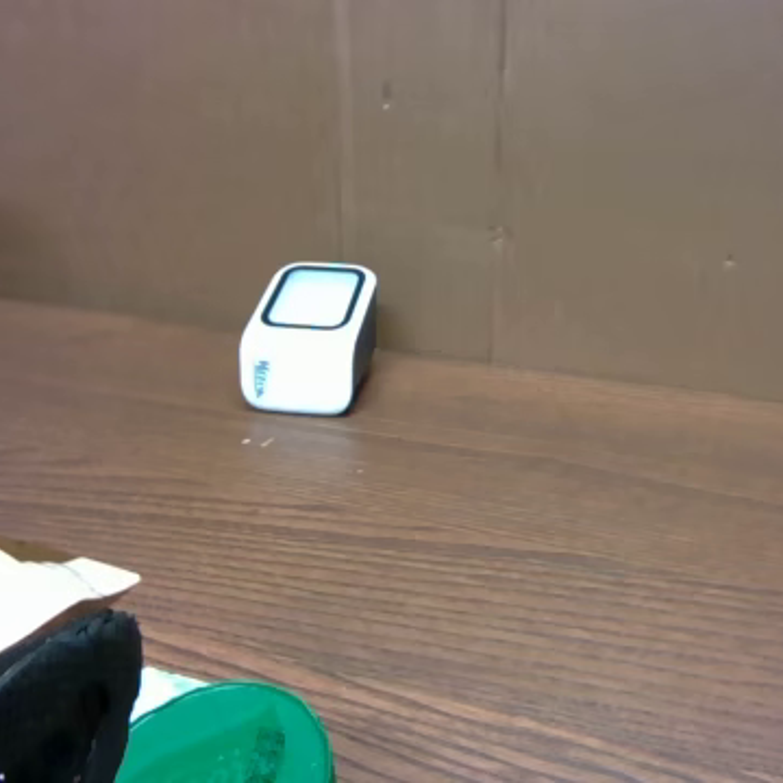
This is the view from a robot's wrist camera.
The lateral offset of the green-lidded jar at (231, 731) from the gripper fingertips is 3 inches left.
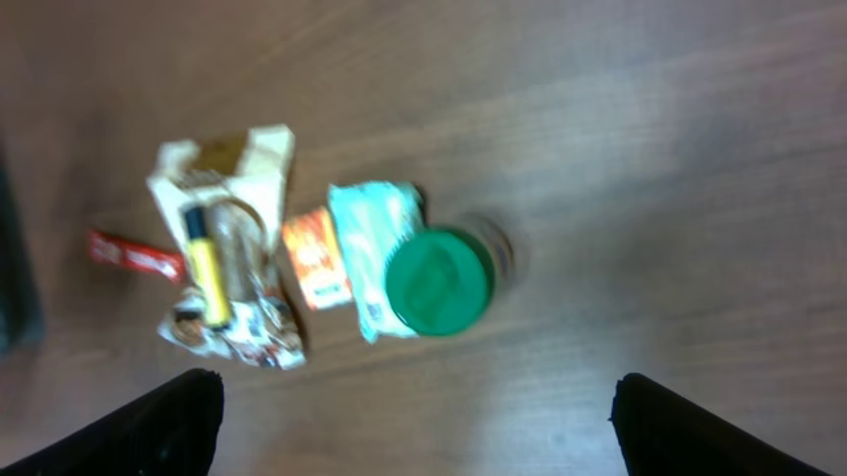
The lateral offset of the orange packet at (310, 238) from the gripper fingertips is 4 inches left.
